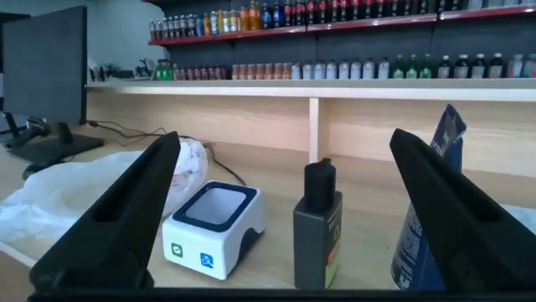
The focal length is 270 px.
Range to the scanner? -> Looks like 31.8 centimetres.
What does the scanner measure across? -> 12.8 centimetres or so.
